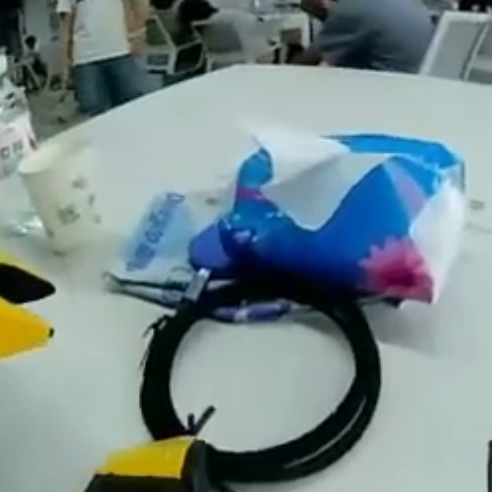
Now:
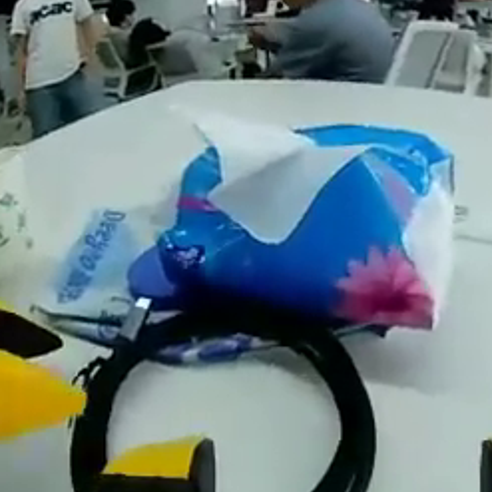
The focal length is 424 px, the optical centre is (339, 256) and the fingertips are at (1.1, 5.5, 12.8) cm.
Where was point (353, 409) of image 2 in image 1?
[365, 359]
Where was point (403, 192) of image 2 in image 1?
[415, 193]
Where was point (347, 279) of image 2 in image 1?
[368, 260]
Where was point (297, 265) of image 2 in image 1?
[330, 248]
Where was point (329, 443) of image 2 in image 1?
[344, 384]
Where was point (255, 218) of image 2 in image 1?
[298, 208]
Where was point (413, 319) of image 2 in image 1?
[418, 295]
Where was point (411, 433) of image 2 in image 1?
[415, 386]
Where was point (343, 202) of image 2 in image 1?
[368, 199]
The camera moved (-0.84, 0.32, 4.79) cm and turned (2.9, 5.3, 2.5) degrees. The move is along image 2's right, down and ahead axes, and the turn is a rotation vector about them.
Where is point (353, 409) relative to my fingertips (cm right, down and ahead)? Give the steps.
Match in image 1: (365, 359)
Lens distortion: too large to triangulate
Depth ≈ 15.1 cm
Right of the camera ≈ 0.5 cm
Down from the camera ≈ 5.7 cm
Offset = (right, down, depth) − fingertips = (0.5, 5.7, 15.1) − (1.1, 5.5, 12.8) = (-0.6, 0.2, 2.3) cm
Between the fingers? no
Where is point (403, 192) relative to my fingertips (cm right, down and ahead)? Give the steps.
Match in image 1: (415, 193)
Lens distortion: small
Corrected for the turn = (415, 193) rotated by (-2.9, -5.3, -2.5) degrees = (372, 213)
Disparity in x = 372 − 403 = -31 px
Pixels from centre = 372 − 339 = 33 px
Depth = (focal length × move right − pixels from centre × move ahead) / disparity = (424 × (-0.84) − 33 × 4.79) / (-31) = (-356.16 − 158.07) / (-31) = -514.23 / (-31) = 16.6 cm
Right of the camera = (x − centre x) × depth / focal length = (403 − 339) × 16.6 / 424 = 2.5 cm
Down from the camera = (y − centre y) × depth / focal length = (192 − 256) × 16.6 / 424 = -2.5 cm
Offset = (right, down, depth) − fingertips = (2.5, -2.5, 16.6) − (1.1, 5.5, 12.8) = (1.4, -8.0, 3.8) cm
Between the fingers? no
